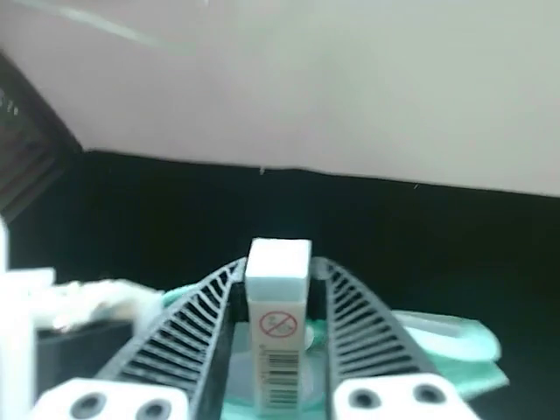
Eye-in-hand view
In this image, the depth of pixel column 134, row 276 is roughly 47.3 centimetres.
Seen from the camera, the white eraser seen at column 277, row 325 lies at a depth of 12.2 centimetres.
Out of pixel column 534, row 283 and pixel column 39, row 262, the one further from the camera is pixel column 39, row 262.
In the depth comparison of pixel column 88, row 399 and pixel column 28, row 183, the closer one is pixel column 88, row 399.
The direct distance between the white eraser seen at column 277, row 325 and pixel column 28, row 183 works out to 66.7 centimetres.
